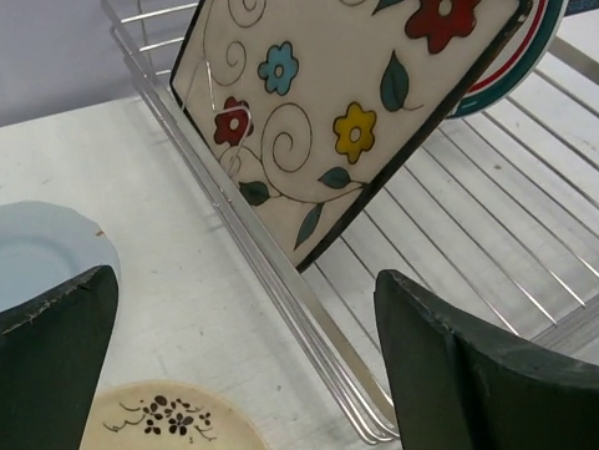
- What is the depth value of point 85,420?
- Maybe 12.3 centimetres.
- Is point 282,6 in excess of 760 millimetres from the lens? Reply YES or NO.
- NO
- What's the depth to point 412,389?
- 11.4 centimetres or so.
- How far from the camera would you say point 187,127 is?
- 38.1 centimetres.
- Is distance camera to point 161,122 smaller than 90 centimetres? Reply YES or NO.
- YES
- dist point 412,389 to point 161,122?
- 35.4 centimetres or so.
